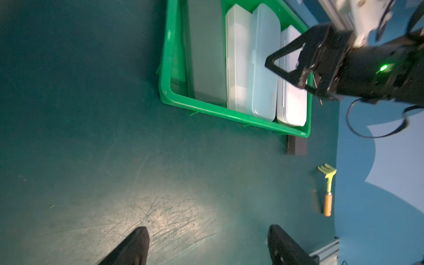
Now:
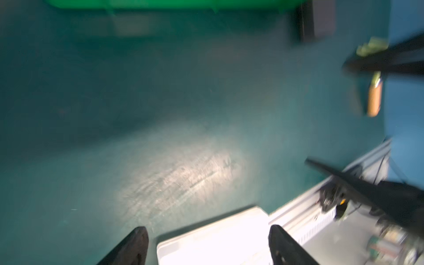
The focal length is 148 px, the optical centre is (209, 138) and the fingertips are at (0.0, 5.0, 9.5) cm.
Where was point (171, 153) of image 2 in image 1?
[190, 209]
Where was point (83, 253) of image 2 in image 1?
out of view
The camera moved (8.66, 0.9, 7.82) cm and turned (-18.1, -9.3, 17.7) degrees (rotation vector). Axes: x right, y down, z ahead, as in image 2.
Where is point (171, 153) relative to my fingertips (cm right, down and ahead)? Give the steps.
Same point in image 1: (190, 209)
Lens distortion: small
Corrected for the turn = (190, 209) rotated by (18.1, 9.3, -17.7) degrees = (228, 157)
Disparity in x = 228 - 171 = 57 px
Pixels from centre = 228 - 209 = 19 px
Depth = (focal length * move right - pixels from centre * move ahead) / disparity = (148 * 8.66 - 19 * 7.82) / 57 = (1281.68 - 148.58) / 57 = 1133.1 / 57 = 19.9 cm
Right of the camera = (x - centre x) * depth / focal length = (171 - 209) * 19.9 / 148 = -5.1 cm
Down from the camera = (y - centre y) * depth / focal length = (153 - 138) * 19.9 / 148 = 2.0 cm
From the fingertips = (right, down, depth) - fingertips = (-5.1, 2.0, 19.9) - (0.0, 5.0, 9.5) = (-5.1, -3.0, 10.4) cm
Between the fingers? no
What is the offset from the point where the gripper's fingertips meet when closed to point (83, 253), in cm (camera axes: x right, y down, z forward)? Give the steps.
Same point in image 1: out of view, so can't triangulate
Depth: about 17.5 cm
Right of the camera: about -15.0 cm
Down from the camera: about 12.7 cm
From the fingertips = (right, down, depth) - fingertips = (-15.0, 12.7, 17.5) - (0.0, 5.0, 9.5) = (-15.0, 7.7, 8.0) cm
Between the fingers? no
